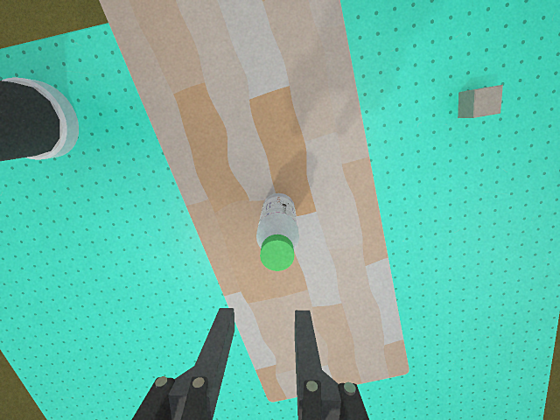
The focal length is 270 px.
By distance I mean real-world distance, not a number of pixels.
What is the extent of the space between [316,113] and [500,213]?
0.28 m

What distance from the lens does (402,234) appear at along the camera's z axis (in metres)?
0.37

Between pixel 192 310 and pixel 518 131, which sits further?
pixel 192 310

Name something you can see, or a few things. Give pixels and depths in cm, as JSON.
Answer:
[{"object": "bottle", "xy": [277, 232], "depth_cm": 24.7}, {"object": "cube", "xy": [479, 101], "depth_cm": 29.2}]

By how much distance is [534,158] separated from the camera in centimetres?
34.0

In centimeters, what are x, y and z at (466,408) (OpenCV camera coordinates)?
(33.3, 35.3, 47.8)

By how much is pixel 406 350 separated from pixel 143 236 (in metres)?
0.45

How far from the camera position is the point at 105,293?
406mm

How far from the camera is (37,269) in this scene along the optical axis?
1.290 ft

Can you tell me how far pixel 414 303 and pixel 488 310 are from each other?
11.7cm

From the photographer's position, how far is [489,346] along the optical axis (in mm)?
434

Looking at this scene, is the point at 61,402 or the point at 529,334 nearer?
the point at 529,334

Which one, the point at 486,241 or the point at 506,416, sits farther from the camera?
the point at 506,416

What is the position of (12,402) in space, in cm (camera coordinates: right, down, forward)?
(-149.1, 107.1, 149.7)

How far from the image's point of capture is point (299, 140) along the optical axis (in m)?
0.33

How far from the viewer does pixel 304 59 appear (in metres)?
0.30

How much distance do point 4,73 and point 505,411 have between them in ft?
2.97

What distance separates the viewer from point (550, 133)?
13.00 inches
